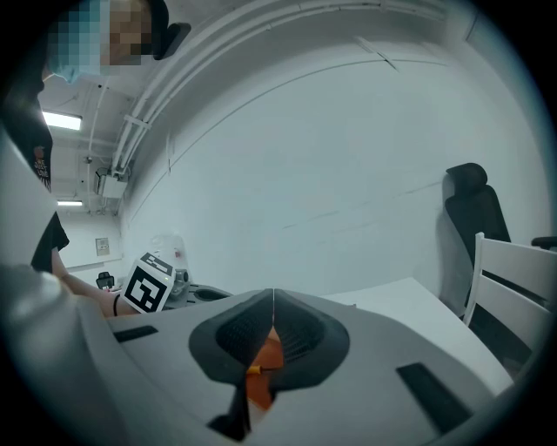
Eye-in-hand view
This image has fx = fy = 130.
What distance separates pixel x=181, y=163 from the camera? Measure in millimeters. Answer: approx. 1139 millimeters
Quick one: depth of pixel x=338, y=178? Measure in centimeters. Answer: approx. 65.8 centimeters
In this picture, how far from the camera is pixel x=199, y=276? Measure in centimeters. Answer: approx. 105.7 centimeters
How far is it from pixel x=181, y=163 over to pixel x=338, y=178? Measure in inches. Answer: approx. 58.3 inches
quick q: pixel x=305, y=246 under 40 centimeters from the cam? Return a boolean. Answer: false
